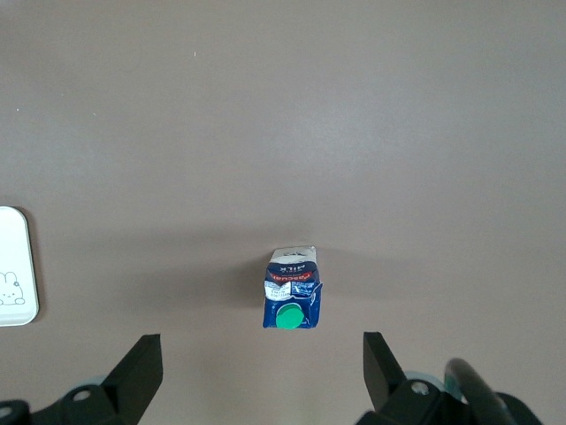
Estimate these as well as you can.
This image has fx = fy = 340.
What is the remaining forward travel for the fingers to reach the green cap? -> 24.4cm
How far apart sideways are the gripper tips and the green cap, and in what direction? -> right by 1.9cm
